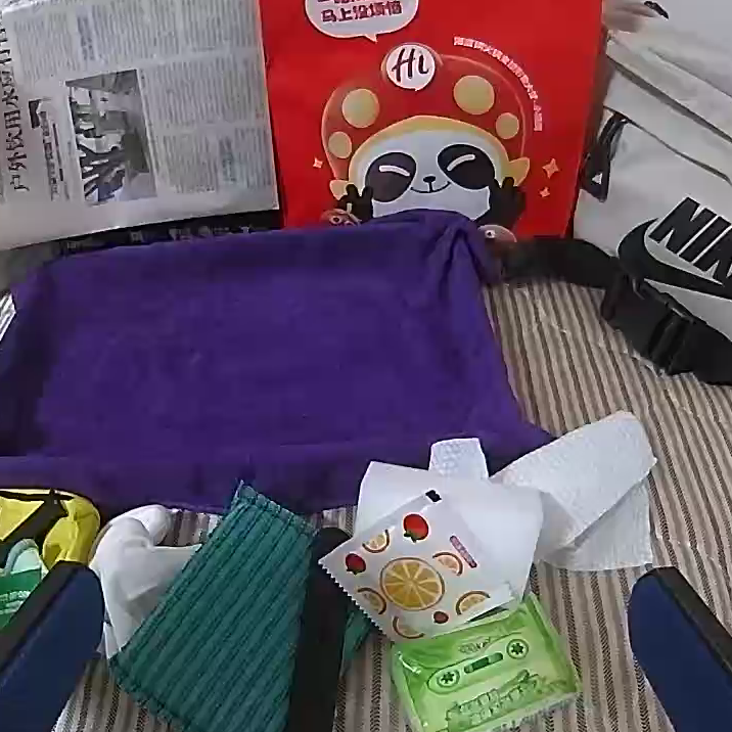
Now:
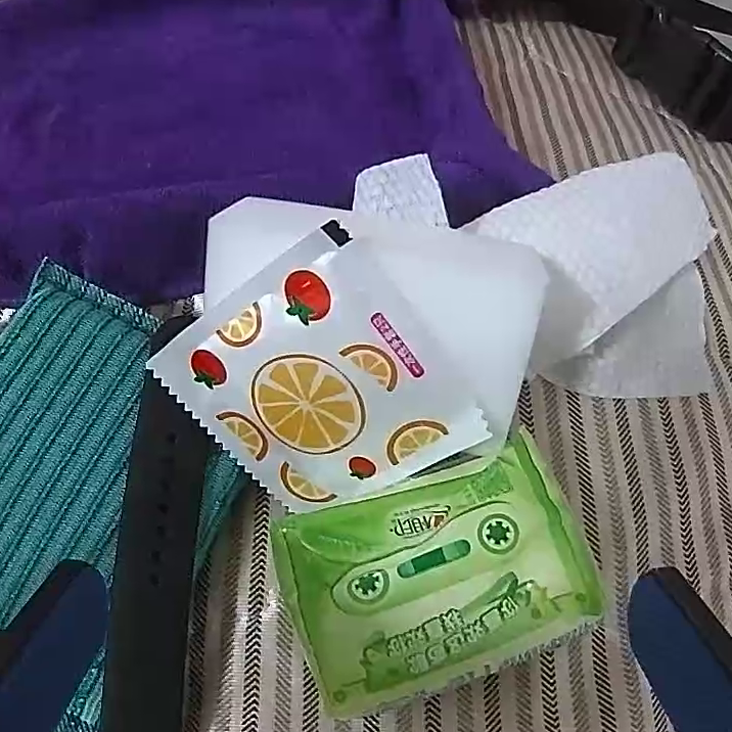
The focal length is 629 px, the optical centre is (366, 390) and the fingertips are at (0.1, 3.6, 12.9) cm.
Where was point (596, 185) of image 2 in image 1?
[576, 442]
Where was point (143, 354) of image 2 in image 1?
[310, 551]
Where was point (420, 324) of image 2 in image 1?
[476, 541]
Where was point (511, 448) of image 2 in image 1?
[525, 603]
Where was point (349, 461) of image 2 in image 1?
[433, 614]
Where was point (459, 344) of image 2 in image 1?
[496, 550]
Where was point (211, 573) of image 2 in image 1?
[348, 680]
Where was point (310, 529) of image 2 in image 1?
[411, 651]
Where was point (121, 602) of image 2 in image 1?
[299, 694]
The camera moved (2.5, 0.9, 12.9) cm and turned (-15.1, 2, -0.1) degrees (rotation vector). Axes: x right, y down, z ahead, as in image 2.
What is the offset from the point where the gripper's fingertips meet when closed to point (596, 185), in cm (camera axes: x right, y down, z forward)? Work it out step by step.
Match in image 1: (576, 442)
Lens distortion: too large to triangulate
Estimated depth ≈ 17.7 cm
Right of the camera ≈ 7.1 cm
Down from the camera ≈ -6.3 cm
From the fingertips = (right, down, depth) - fingertips = (7.1, -6.3, 17.7) - (0.1, 3.6, 12.9) = (7.0, -9.9, 4.8) cm
Would the fingertips close on that exact spot? no
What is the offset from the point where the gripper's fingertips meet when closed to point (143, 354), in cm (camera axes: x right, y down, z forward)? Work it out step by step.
Match in image 1: (310, 551)
Lens distortion: small
Corrected for the turn = (310, 551) rotated by (15.1, -2, 0.1) degrees = (290, 382)
Shift in x = 290 - 143 = 147 px
Pixels from centre = 290 - 366 = -76 px
Depth = (focal length * move right - pixels from centre * move ahead) / shift = (629 * 2.5 - (-76) * 12.9) / 147 = (1572.5 - (-980.4)) / 147 = 2552.9 / 147 = 17.4 cm
Right of the camera ≈ -6.4 cm
Down from the camera ≈ -1.0 cm
From the fingertips = (right, down, depth) - fingertips = (-6.4, -1.0, 17.4) - (0.1, 3.6, 12.9) = (-6.5, -4.6, 4.5) cm
Would the fingertips close on that exact spot? no
